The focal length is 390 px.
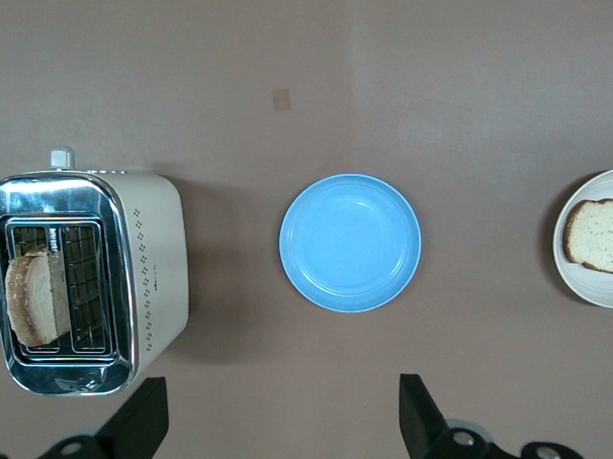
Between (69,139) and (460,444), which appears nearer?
(460,444)

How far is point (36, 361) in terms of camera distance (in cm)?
43.1

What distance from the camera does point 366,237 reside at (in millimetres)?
564

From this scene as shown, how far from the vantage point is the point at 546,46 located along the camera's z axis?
1.725ft

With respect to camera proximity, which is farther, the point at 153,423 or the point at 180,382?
the point at 180,382

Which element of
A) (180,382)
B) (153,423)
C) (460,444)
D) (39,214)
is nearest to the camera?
(460,444)

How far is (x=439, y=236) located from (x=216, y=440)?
0.480 metres

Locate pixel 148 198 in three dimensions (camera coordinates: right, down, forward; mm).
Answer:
(-190, -37, 471)

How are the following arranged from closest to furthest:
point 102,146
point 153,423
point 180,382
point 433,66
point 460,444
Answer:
point 460,444, point 153,423, point 433,66, point 102,146, point 180,382

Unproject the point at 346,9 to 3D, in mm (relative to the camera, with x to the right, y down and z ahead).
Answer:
(55, -301, 535)

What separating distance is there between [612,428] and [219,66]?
0.798 m

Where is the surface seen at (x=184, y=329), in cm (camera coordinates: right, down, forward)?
(-19.0, 15.5, 60.9)

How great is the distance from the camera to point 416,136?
21.70 inches

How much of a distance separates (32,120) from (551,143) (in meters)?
0.749

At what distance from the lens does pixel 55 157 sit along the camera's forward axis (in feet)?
1.494

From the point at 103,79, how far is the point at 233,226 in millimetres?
282

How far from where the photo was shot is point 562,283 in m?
0.564

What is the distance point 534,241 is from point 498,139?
0.514 feet

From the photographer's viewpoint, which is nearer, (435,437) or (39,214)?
(435,437)

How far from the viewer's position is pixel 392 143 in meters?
0.554

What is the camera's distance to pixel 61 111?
57.6 cm

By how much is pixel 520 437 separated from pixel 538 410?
0.168ft

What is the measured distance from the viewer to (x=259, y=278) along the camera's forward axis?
59.1 cm
